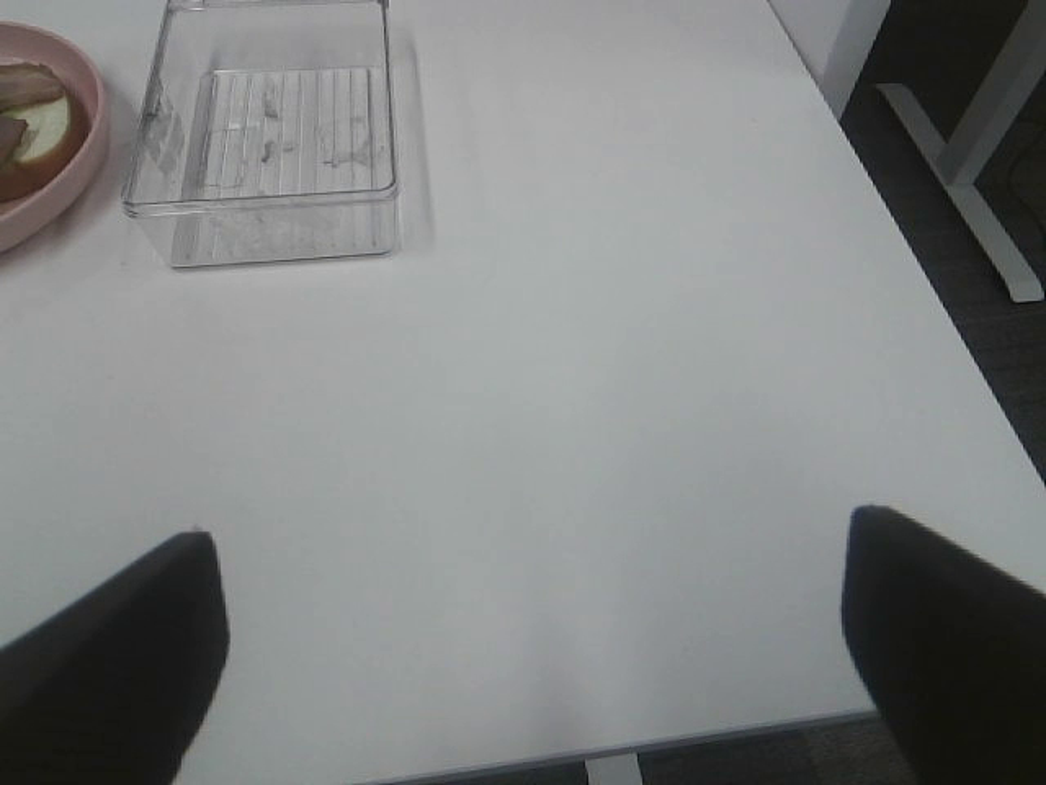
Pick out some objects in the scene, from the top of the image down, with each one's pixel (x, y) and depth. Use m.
1. clear plastic basket: [265, 133], 0.501 m
2. pink bowl: [20, 219], 0.417 m

